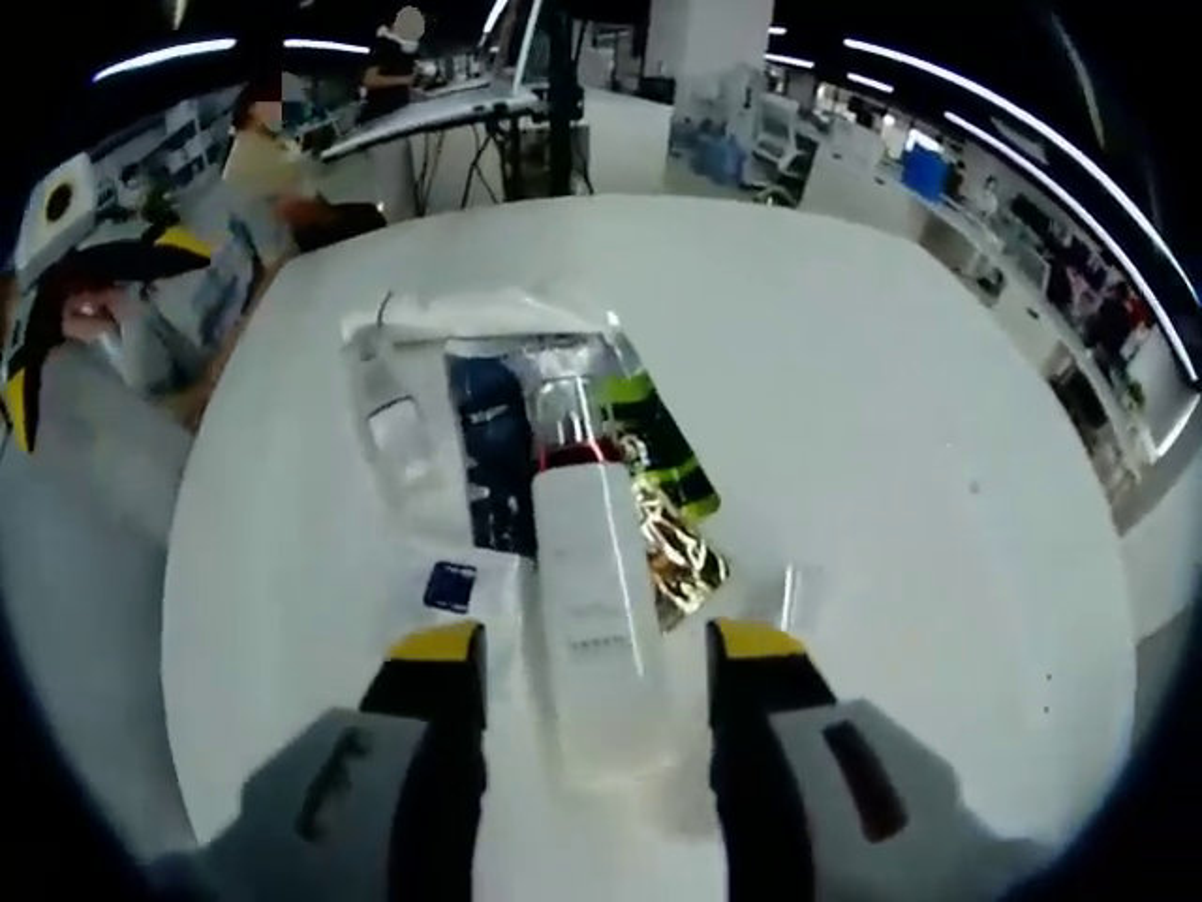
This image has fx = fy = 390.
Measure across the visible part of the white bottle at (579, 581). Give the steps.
True span ≈ 3.9 cm
Opposite edges: (538, 585), (648, 575)
Apparent span = √((648 − 538)² + (585 − 575)²) = 110 px
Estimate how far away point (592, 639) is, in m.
0.115
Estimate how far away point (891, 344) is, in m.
0.294
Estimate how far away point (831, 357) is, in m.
0.268
